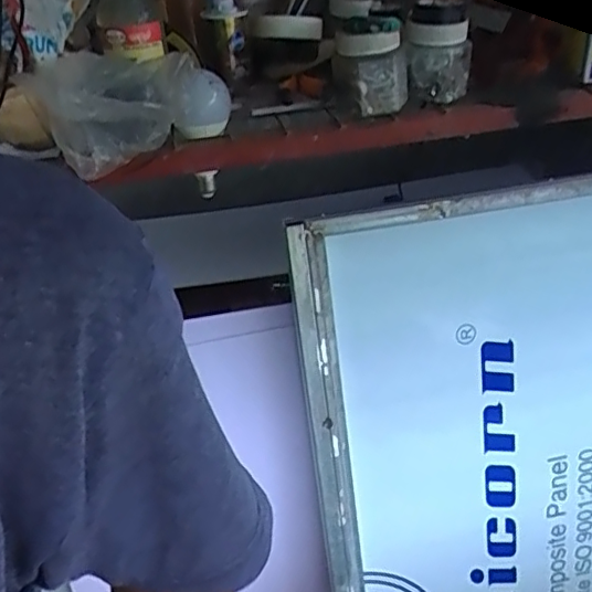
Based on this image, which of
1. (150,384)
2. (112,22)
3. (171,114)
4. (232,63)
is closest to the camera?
(150,384)

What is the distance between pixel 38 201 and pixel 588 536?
0.917m

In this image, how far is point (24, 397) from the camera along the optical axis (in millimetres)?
175

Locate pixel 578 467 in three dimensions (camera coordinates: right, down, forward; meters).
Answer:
(0.379, 0.230, 0.827)

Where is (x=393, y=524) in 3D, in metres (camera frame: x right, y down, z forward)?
(0.140, 0.327, 0.885)

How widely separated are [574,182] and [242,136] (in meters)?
0.366

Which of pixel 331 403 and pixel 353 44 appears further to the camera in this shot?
pixel 331 403

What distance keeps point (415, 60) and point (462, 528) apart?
614mm

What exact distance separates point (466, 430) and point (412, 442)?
81 mm

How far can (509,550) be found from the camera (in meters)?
0.850

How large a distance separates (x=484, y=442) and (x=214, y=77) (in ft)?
1.811

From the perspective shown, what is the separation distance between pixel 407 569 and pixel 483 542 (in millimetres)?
113

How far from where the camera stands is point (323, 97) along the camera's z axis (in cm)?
67.1

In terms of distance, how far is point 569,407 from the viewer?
800 millimetres

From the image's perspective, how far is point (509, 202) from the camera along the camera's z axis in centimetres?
67.0

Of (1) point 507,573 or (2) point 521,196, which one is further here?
(1) point 507,573

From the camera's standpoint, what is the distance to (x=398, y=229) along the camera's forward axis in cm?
65.2

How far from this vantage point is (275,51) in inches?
26.97

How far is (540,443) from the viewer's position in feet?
2.648

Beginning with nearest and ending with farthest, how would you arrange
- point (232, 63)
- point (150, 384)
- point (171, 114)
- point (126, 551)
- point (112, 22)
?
point (150, 384)
point (126, 551)
point (171, 114)
point (112, 22)
point (232, 63)

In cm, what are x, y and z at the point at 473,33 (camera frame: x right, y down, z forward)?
(18.6, -27.6, 64.9)

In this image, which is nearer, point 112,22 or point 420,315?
point 112,22

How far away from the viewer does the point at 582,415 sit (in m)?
0.809
